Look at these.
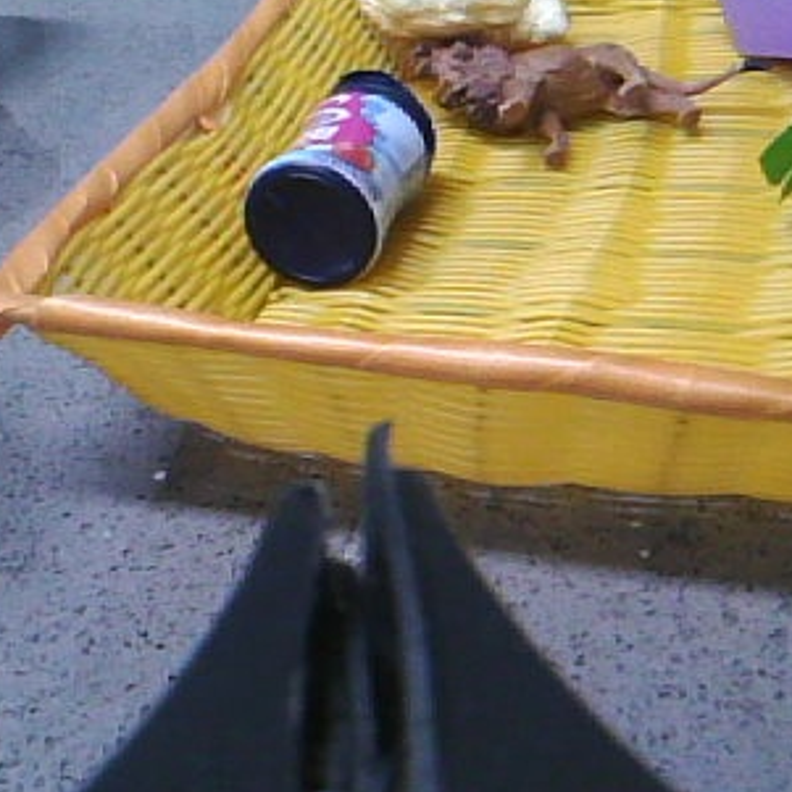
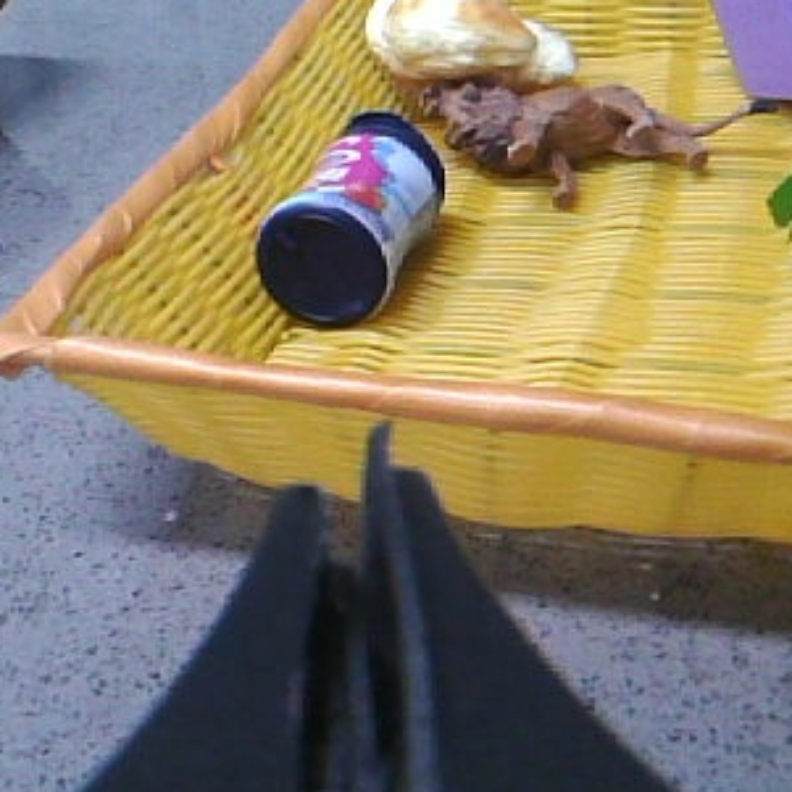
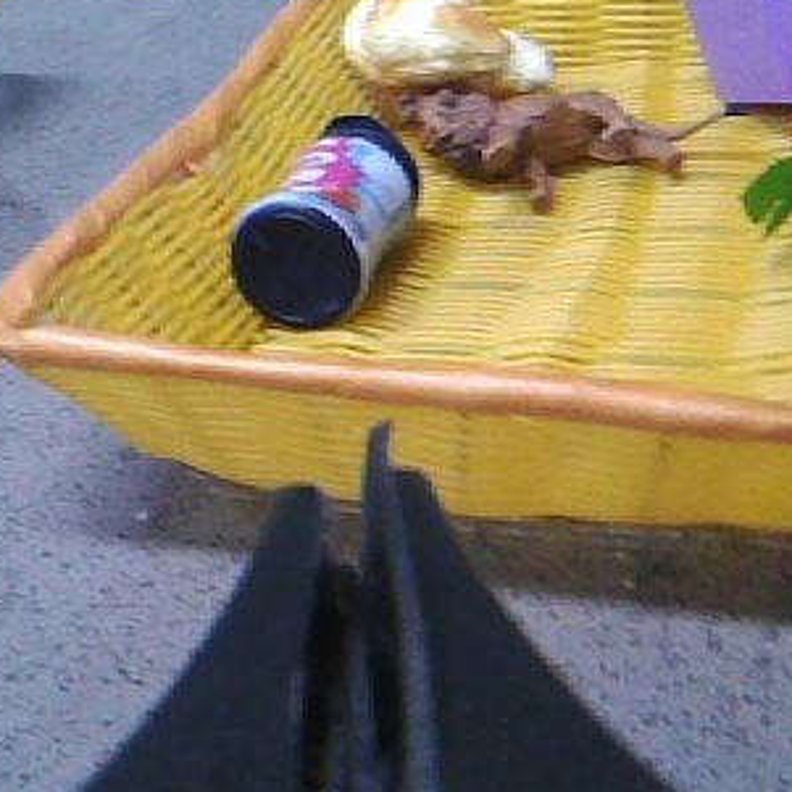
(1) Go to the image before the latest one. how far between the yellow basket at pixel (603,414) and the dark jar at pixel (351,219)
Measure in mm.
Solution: Roughly 147mm.
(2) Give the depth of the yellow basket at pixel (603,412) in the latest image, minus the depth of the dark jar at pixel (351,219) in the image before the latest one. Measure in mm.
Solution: -134mm.
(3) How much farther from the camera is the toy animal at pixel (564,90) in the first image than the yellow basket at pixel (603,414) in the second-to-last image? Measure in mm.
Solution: 224mm.
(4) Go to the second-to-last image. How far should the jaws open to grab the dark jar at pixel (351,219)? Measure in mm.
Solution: Roughly 44mm.
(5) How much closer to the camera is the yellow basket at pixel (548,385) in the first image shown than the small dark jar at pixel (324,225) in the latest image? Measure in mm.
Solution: 128mm.
